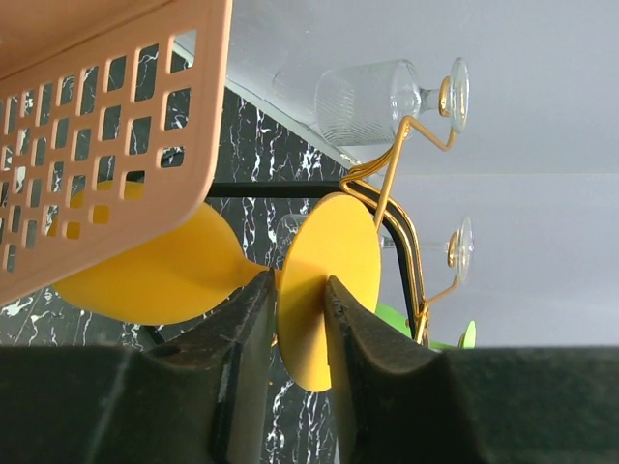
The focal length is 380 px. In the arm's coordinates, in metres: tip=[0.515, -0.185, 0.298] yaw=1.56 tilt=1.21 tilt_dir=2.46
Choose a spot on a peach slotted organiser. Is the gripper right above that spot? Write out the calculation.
Peach slotted organiser: pixel (54, 43)
Going straight down, the gripper lands at: (208, 272)
Error right in the picture ≈ -0.036 m
Error up in the picture ≈ 0.107 m
Picture right, in the arm's axes = (cos(yaw), sin(yaw)) = (cos(1.56), sin(1.56)) = (0.011, 1.000)
Picture up, in the arm's axes = (-sin(yaw), cos(yaw)) = (-1.000, 0.011)
Move = error right × picture right + error up × picture up = -0.036 × (0.011, 1.000) + 0.107 × (-1.000, 0.011) = (-0.107, -0.035) m
Target = tip + move = (0.515, -0.185) + (-0.107, -0.035) = (0.408, -0.220) m
Distance to move = √((-0.107)² + (-0.035)²) = 0.113 m
Lined up (within 0.02 m)? 0.113 ≥ 0.02, so no
